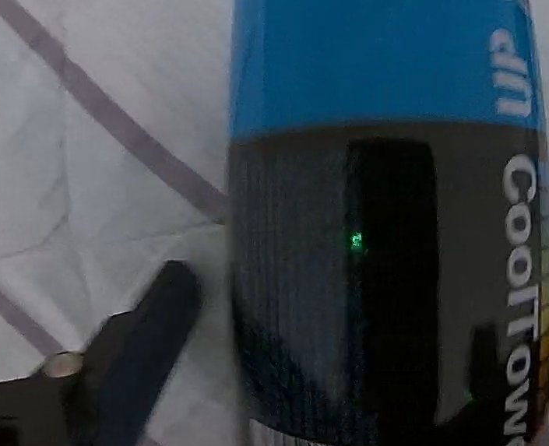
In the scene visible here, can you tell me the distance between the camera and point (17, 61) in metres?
0.13

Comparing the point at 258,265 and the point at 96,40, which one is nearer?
the point at 258,265

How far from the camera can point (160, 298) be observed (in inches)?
4.05

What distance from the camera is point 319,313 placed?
7.5 centimetres

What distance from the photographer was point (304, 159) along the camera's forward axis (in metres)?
0.08

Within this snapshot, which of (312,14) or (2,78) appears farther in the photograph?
(2,78)

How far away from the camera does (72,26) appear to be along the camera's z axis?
0.420 feet

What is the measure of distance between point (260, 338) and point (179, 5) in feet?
0.31

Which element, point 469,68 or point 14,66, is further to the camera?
point 14,66

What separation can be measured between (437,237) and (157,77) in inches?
3.58

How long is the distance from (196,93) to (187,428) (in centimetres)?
9.2

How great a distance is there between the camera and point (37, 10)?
12.9 cm

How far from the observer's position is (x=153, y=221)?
0.413 feet

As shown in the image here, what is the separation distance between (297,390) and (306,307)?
0.01 m

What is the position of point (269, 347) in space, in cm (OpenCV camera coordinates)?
(-0.1, 2.2, 8.2)

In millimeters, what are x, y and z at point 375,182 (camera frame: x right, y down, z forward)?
(15, -6, 71)

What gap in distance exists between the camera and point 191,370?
125 mm

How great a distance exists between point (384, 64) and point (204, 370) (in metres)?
0.09

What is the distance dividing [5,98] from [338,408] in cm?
12.7

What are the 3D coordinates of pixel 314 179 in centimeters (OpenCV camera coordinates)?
(0.6, -0.7, 7.5)

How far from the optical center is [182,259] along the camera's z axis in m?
0.12
